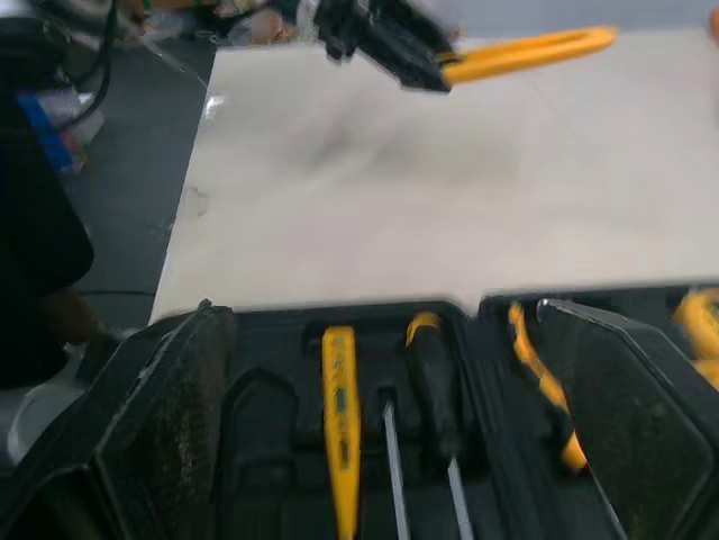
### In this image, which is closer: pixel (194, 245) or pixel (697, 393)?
I'd say pixel (697, 393).

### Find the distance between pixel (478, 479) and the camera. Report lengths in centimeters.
Approximately 20 cm.

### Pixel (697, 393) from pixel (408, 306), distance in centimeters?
21 cm

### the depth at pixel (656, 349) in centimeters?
Estimated at 7 cm.

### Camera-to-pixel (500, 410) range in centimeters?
Pixel (500, 410) sits about 22 cm away.

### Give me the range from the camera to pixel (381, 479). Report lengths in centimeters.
21 cm.

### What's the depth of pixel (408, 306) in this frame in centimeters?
Depth: 27 cm.

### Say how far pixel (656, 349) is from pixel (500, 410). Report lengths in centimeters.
Best guess: 16 cm.

